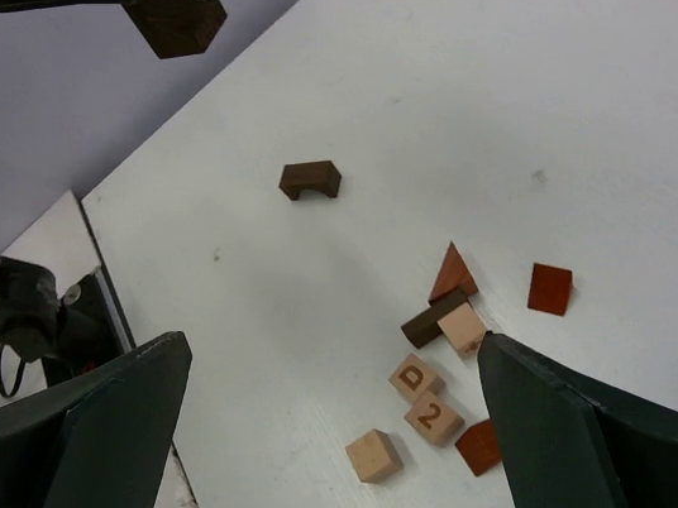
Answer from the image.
Which one, the red-brown cube at (550, 288) or the plain pale cube at (373, 456), is not the leftmost of the two? -> the red-brown cube
Excluding the object nearer the left edge of the view, which one remains, the red-brown cube at (550, 288) or the plain pale cube at (373, 456)? -> the red-brown cube
If air were blown at the red wedge at (452, 273) from the outside inward toward the photo's middle, which way would the red wedge at (452, 273) be pushed, left or right? -> left
Which side of the image, left or right, is nearer to the red wedge at (452, 273)? -> right
